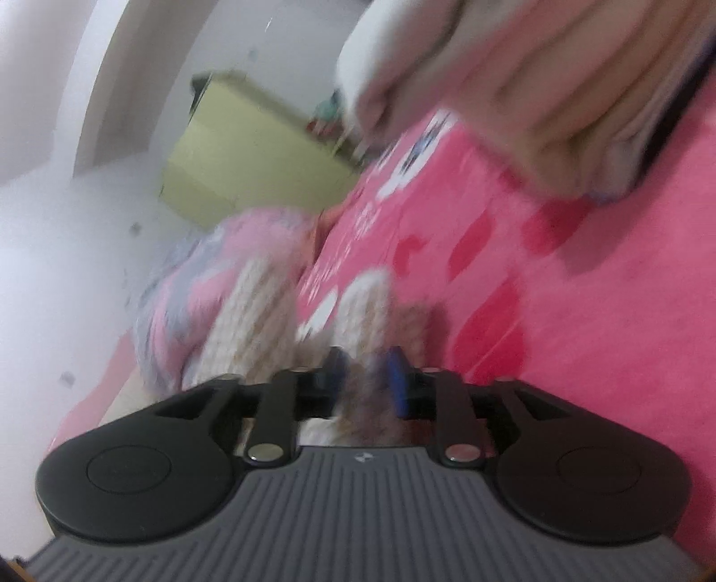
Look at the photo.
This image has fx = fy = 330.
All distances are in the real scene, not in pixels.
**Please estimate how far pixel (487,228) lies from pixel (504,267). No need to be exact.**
0.05 meters

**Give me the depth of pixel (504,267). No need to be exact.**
0.18 meters

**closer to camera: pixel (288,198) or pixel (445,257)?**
pixel (445,257)

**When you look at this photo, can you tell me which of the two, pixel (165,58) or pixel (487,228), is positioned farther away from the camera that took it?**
pixel (165,58)

